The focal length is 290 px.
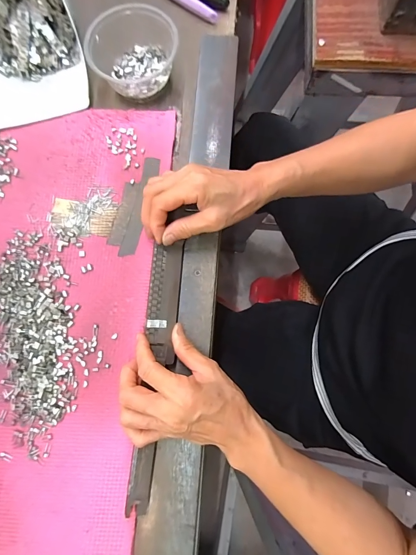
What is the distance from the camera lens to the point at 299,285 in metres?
0.592

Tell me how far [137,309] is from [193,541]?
0.234m

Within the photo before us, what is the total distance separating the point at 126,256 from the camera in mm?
335

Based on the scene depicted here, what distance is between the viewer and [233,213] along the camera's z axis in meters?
0.297

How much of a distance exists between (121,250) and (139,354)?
12.3cm

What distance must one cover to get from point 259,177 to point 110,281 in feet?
0.644

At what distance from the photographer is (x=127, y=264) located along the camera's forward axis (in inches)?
13.11

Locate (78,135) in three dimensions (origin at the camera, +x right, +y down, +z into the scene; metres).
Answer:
(-0.161, -0.176, 0.366)

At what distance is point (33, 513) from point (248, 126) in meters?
0.610

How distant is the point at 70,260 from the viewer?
334mm

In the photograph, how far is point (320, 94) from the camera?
1.598 feet

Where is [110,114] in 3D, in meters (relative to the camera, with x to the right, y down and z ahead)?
(-0.121, -0.202, 0.367)

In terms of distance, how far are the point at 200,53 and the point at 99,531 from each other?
0.555 metres

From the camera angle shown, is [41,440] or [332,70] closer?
[41,440]

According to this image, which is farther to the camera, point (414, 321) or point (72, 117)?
point (72, 117)

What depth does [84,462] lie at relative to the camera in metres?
0.295

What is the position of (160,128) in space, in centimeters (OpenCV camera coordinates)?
(-5.9, -18.3, 36.4)

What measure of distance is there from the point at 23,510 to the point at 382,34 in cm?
74.0

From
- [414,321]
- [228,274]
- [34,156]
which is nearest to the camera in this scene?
[414,321]

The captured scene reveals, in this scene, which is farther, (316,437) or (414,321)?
(316,437)

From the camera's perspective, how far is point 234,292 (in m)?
1.027

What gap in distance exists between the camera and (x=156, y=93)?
0.369 m

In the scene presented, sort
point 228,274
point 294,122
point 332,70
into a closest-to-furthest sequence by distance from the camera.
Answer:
point 332,70 < point 294,122 < point 228,274
